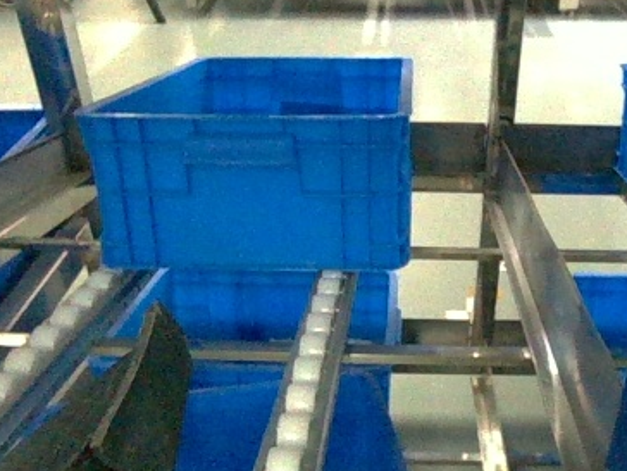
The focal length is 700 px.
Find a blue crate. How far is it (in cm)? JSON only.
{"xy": [236, 164], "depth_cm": 66.4}
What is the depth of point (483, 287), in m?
1.218
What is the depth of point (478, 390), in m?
1.237
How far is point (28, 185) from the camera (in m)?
0.963
